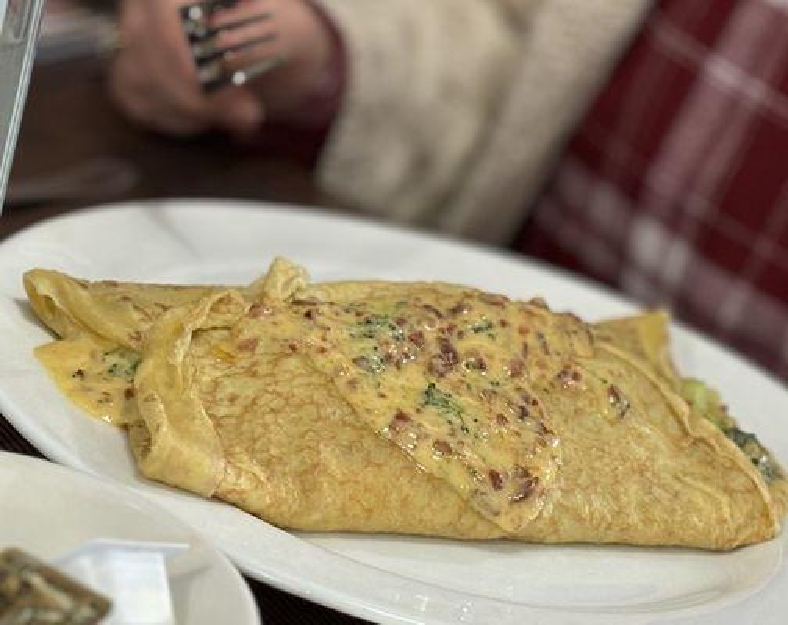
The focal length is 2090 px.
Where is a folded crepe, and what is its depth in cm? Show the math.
Position in the image: (413, 410)
Endpoints: (44, 347), (782, 478)
Span in the image = √((782 - 44)² + (478 - 347)²) = 750 px
True span ≈ 23.0 cm
Distance = focal length · true span / span in the image = 2090 · 23.0 / 750 = 64.1 cm
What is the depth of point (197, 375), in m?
0.63
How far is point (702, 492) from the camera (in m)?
0.67
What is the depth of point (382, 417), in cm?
62.7
